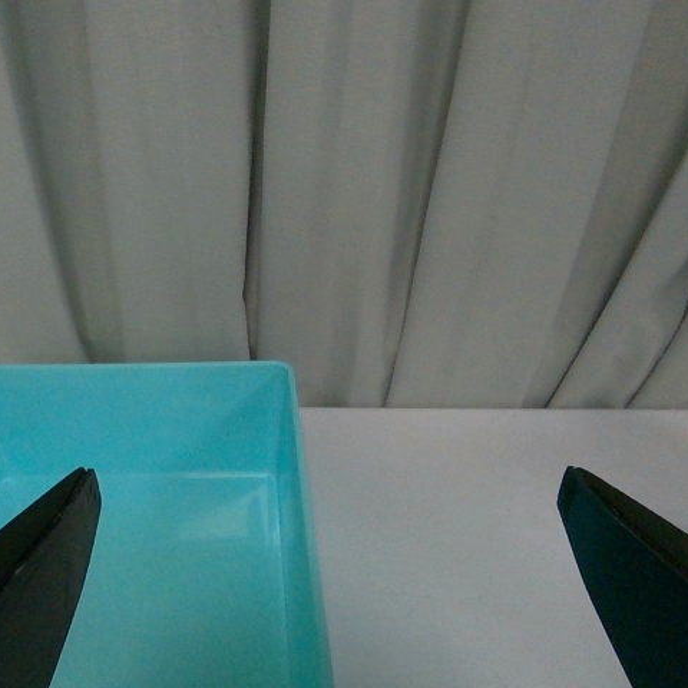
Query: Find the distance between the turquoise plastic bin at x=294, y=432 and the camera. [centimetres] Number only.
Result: 33.7
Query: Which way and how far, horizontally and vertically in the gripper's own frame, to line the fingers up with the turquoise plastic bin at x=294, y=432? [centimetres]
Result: right: 0.6 / down: 14.0
